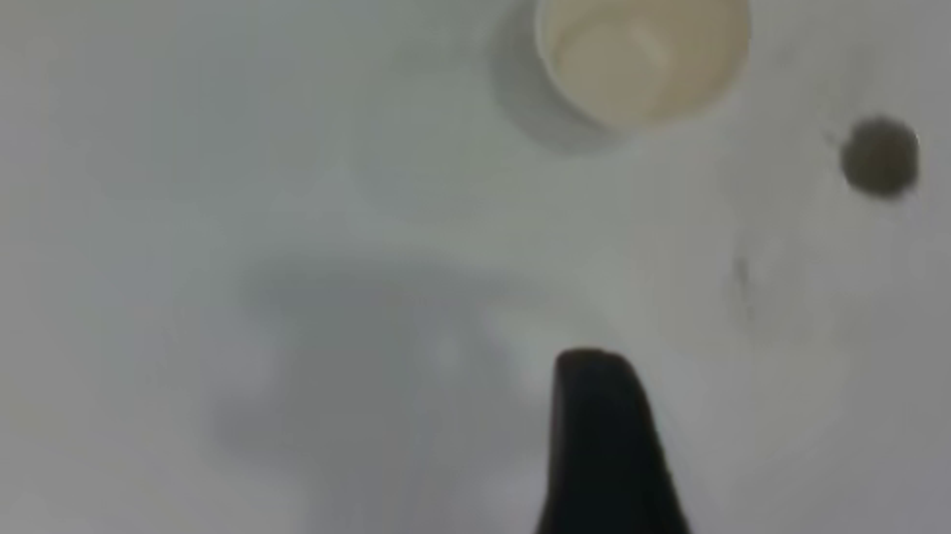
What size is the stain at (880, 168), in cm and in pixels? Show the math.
Actual size ≈ 4.0 cm
Opposite edges: (880, 117), (880, 199)
Apparent size = 199 - 117 = 82 px
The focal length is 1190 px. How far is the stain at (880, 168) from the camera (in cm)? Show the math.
Depth = focal length * actual size / apparent size = 1190 * 4.0 / 82 = 58.0 cm
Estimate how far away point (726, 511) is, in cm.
57.2
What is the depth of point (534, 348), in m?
0.59
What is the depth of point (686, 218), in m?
0.59
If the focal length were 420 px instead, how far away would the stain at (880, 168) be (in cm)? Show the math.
Depth = focal length * actual size / apparent size = 420 * 4.0 / 82 = 20.5 cm
